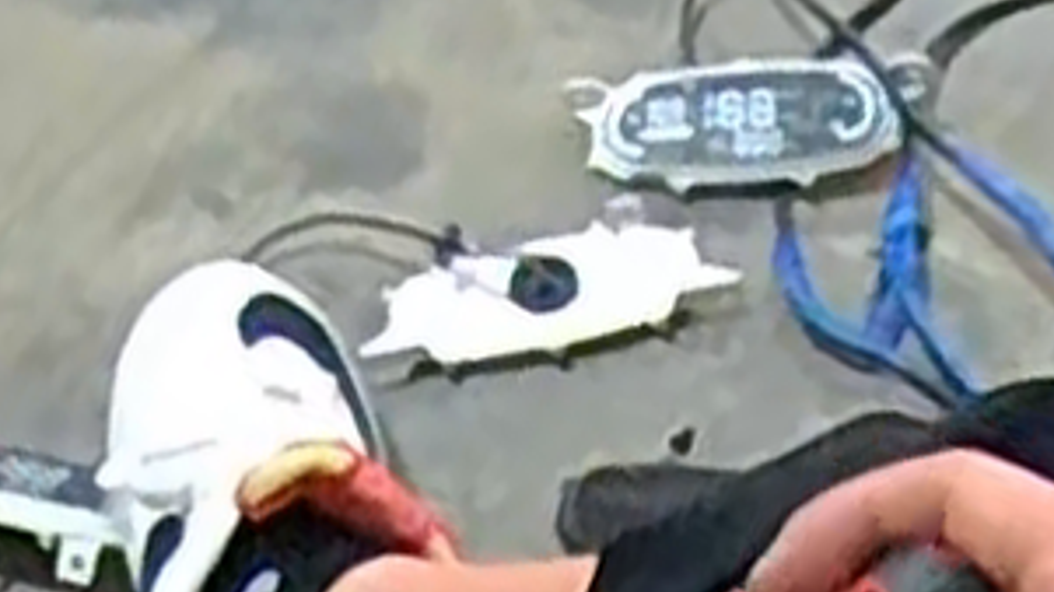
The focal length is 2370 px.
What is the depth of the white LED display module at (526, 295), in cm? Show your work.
Edge pixels: (360, 358), (736, 270)
Actual span ≈ 15.8 cm
Span in the image = √((736 - 360)² + (358 - 270)²) = 386 px
Distance = focal length × actual span / span in the image = 2370 × 15.8 / 386 = 97.0 cm
